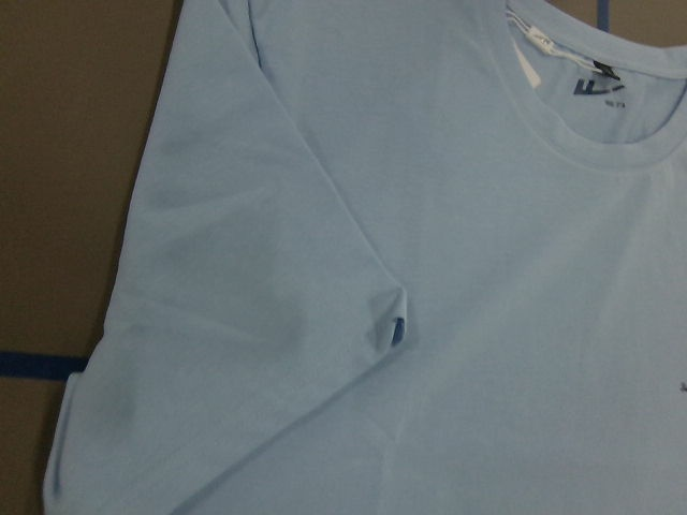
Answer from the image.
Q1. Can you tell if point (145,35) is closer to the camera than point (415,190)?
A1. Yes

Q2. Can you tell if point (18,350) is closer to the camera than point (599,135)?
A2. Yes

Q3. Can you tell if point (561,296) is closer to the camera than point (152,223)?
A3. No

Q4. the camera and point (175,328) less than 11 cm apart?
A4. No

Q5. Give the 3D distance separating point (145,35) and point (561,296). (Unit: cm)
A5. 25.6 cm

